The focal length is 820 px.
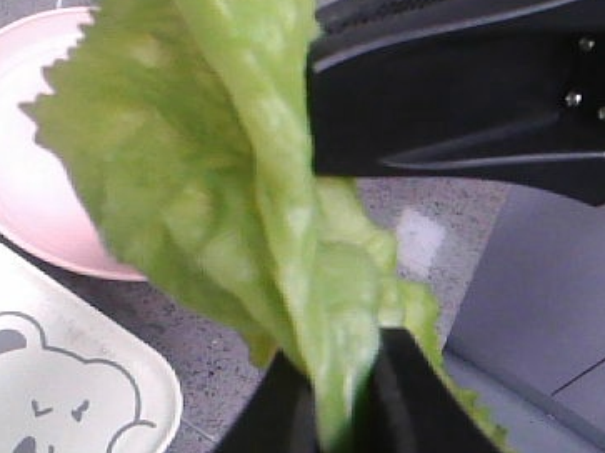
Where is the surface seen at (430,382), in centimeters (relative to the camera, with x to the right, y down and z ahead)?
(1.5, 1.9, 9.9)

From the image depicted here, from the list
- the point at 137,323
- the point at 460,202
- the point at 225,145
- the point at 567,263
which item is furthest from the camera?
the point at 567,263

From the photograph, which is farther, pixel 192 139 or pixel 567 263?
pixel 567 263

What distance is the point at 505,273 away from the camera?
1.273m

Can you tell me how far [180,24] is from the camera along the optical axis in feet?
0.389

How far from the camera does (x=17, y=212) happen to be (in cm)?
44.7

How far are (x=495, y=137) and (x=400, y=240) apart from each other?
38.7cm

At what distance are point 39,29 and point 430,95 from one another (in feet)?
1.352

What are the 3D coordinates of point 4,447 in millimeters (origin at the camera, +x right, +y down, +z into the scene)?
(-136, 100, 392)

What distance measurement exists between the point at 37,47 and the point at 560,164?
0.413 meters

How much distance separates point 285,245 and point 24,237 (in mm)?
353

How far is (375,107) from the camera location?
14.5cm

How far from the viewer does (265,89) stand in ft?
0.346

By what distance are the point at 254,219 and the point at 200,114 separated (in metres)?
0.019

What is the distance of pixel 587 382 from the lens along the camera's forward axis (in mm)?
1362

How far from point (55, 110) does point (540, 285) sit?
1198 millimetres

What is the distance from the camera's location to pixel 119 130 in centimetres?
12.4

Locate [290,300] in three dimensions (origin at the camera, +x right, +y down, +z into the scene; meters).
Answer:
(-0.001, 0.010, 0.107)

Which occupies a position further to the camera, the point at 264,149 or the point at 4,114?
the point at 4,114

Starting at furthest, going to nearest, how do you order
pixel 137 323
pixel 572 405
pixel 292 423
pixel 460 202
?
pixel 572 405
pixel 460 202
pixel 137 323
pixel 292 423

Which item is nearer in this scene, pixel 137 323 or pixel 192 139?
pixel 192 139

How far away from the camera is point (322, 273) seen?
0.113m

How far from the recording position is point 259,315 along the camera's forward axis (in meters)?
0.112
